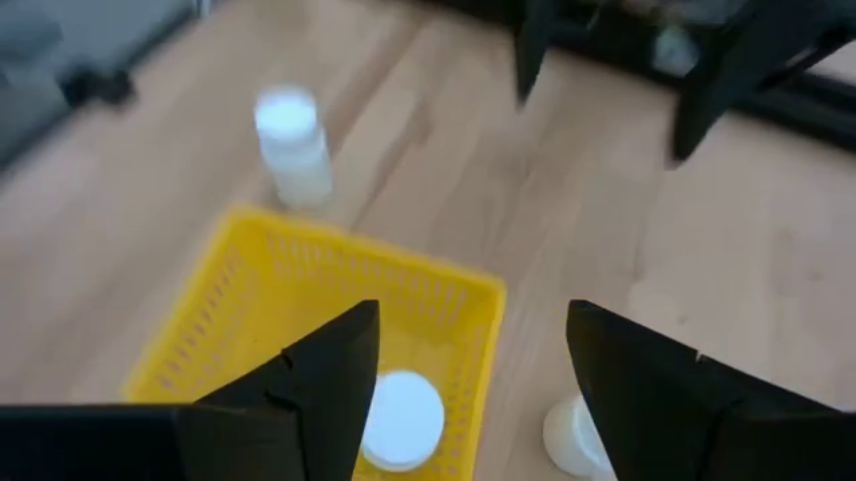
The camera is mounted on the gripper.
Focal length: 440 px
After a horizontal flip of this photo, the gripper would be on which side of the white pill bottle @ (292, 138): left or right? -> left
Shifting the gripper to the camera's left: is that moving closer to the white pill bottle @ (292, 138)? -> yes
